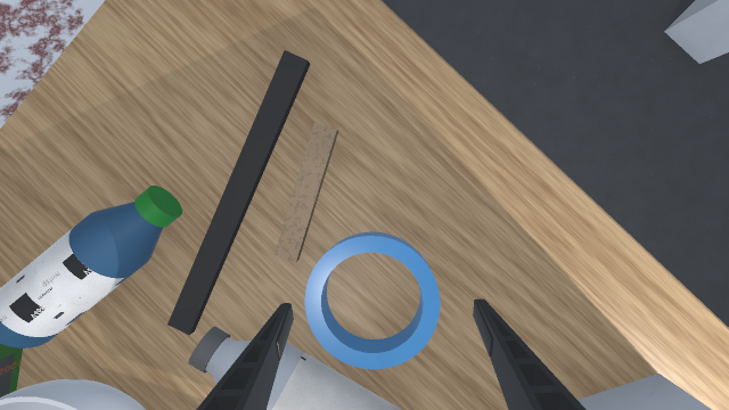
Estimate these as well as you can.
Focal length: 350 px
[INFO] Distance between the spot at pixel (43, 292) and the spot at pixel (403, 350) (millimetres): 261 millimeters
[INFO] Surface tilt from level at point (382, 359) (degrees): 1°
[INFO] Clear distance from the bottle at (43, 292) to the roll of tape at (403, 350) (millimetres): 110 millimeters
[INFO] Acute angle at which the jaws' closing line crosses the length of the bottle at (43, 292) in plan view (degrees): 36°
